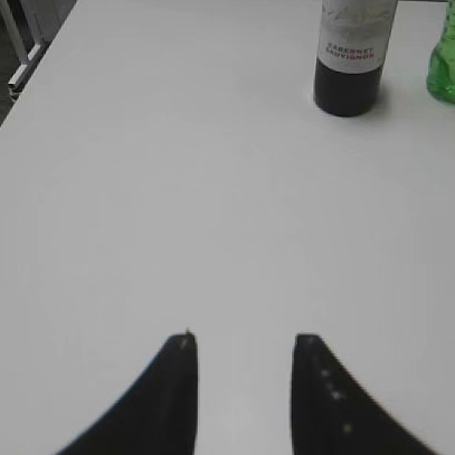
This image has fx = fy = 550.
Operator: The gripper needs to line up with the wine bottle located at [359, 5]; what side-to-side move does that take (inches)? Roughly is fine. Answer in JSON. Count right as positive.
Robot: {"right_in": 4}
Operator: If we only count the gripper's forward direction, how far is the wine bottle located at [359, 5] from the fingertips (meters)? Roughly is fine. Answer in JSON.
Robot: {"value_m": 0.36}
